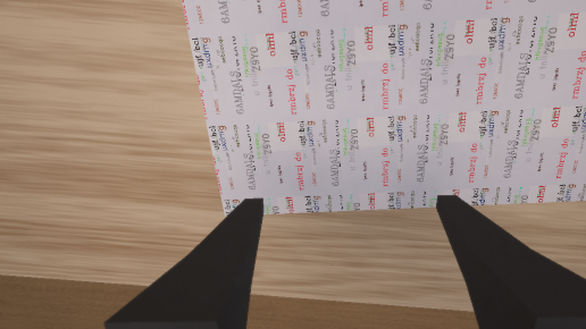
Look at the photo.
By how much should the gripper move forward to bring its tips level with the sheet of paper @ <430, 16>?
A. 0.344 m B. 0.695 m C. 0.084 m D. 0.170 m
C. 0.084 m
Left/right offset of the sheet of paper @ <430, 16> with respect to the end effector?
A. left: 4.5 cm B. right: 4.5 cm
B. right: 4.5 cm
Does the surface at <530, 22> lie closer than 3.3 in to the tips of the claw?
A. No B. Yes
A. No
